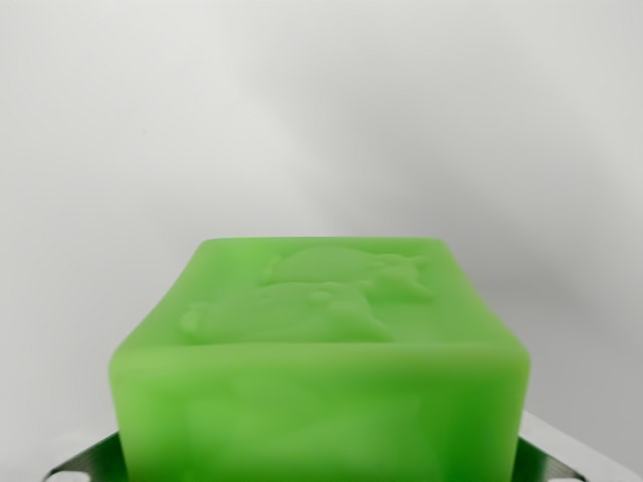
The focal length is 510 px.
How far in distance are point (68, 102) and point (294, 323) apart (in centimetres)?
20.1

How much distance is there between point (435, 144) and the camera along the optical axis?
232 mm

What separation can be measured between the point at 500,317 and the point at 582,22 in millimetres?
138

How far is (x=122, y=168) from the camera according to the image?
0.768 feet

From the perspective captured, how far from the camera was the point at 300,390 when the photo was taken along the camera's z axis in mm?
69

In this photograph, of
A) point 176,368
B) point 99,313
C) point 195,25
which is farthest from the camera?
point 99,313

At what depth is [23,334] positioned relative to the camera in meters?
0.256

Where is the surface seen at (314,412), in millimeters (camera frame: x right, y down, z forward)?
(-2, 23, 70)

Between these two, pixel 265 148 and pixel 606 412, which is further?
pixel 606 412

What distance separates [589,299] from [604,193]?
0.175 ft

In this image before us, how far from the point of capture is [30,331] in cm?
25.6

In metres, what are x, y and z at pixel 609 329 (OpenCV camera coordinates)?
(0.141, 0.044, 0.258)

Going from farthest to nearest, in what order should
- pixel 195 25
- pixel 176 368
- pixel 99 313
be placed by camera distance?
pixel 99 313, pixel 195 25, pixel 176 368

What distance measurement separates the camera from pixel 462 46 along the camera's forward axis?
0.221 meters

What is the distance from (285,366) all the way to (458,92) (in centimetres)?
19.0

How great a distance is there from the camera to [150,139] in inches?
9.09

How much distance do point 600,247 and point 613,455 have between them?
4.68 inches

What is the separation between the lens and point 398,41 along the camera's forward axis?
220 mm

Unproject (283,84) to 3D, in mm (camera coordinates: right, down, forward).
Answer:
(-20, -70, 225)

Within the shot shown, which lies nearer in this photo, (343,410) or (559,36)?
(343,410)

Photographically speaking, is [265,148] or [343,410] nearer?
[343,410]

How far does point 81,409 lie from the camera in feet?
0.880

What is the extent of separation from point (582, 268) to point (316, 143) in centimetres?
14.2
